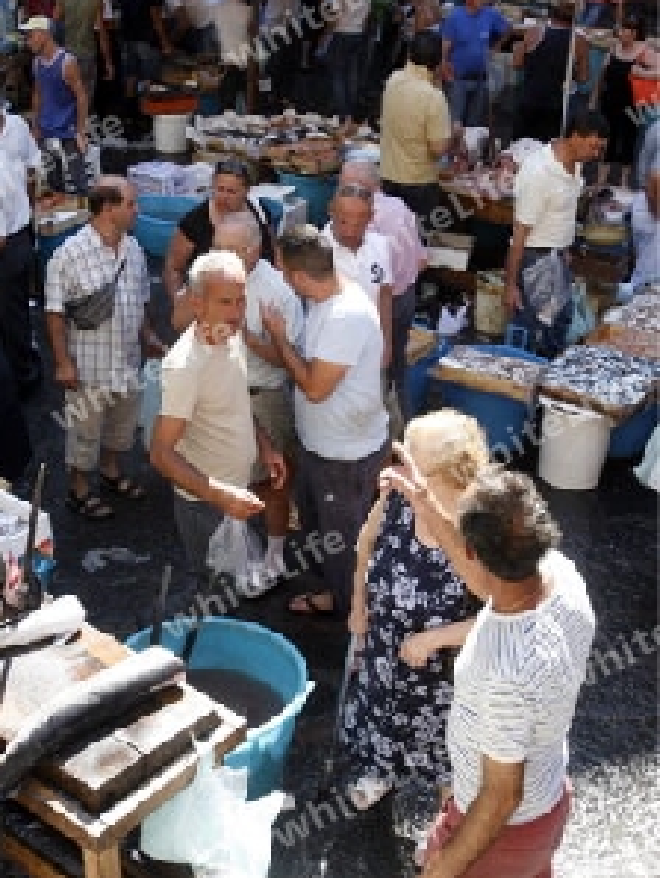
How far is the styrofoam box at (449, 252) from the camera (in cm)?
914.1
